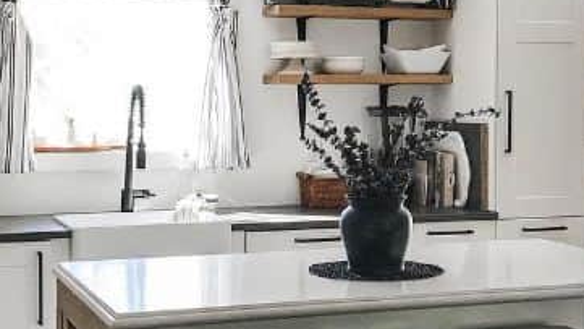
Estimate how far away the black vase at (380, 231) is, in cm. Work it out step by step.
Endpoints: (379, 194), (379, 279)
Real size ≈ 22.8 cm
Size in the image = 279 - 194 = 85 px
Focal length ≈ 1260 px
Distance from the camera = focal length · real size / size in the image = 1260 · 22.8 / 85 = 338.0 cm
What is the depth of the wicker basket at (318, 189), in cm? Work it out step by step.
Endpoints: (298, 191), (346, 191)
Real size ≈ 20.9 cm
Size in the image = 346 - 298 = 48 px
Distance from the camera = focal length · real size / size in the image = 1260 · 20.9 / 48 = 548.6 cm
